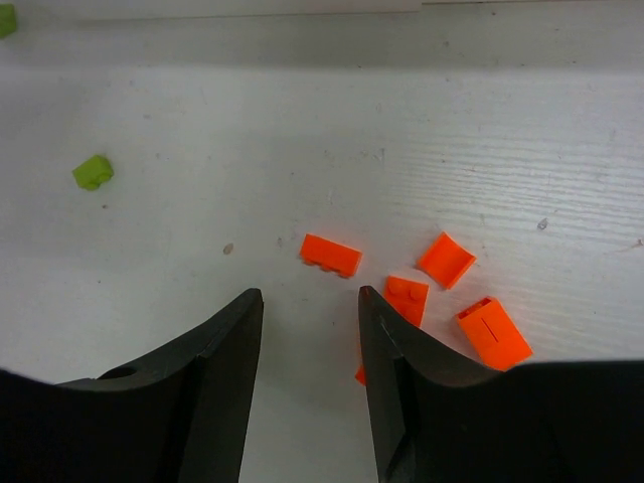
With respect to the gripper, is the small orange lego at (501, 347) located on the left or on the right? Tell me briefly.
Answer: Right for the small orange lego at (501, 347).
Tell me the gap between the fingertips and the lime green brick at (95, 171). Measure in centimetres. Tell me briefly.
Answer: About 12.5 centimetres from the lime green brick at (95, 171).
what depth is the small orange lego at (501, 347) at
Measure in centimetres. Answer in a sentence.
Answer: The small orange lego at (501, 347) sits about 13.8 centimetres away.
